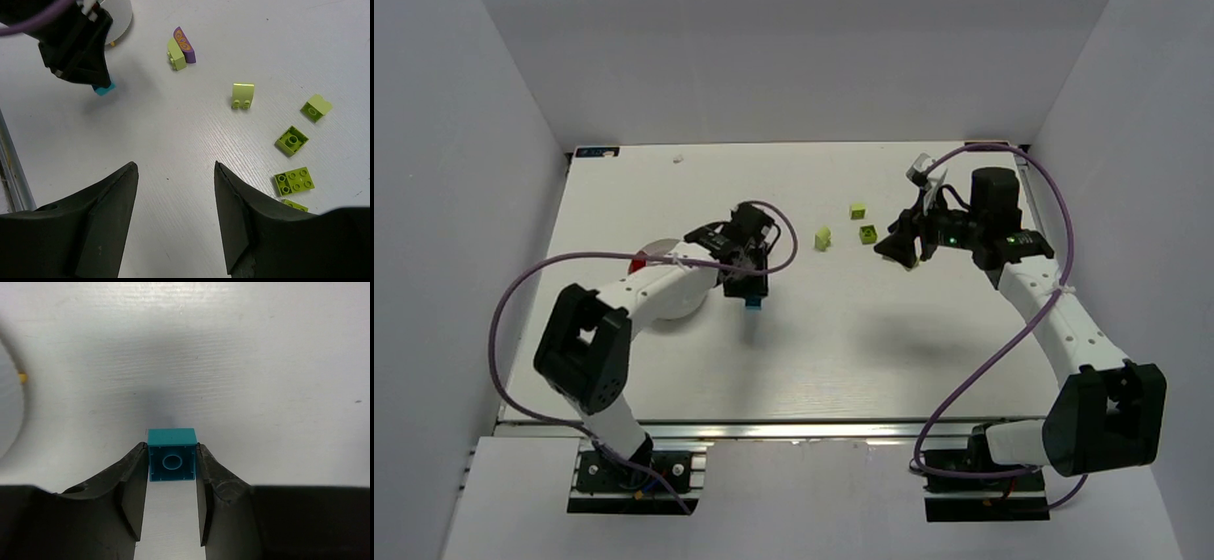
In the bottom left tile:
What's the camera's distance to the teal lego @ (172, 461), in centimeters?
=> 15.3 cm.
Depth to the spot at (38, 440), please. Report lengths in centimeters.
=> 20.4 cm.
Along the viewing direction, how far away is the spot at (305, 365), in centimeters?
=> 19.8 cm.
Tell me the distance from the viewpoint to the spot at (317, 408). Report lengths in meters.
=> 0.218 m.
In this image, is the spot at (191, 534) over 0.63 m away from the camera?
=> No.
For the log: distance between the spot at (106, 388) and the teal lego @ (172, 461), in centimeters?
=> 8.7 cm.
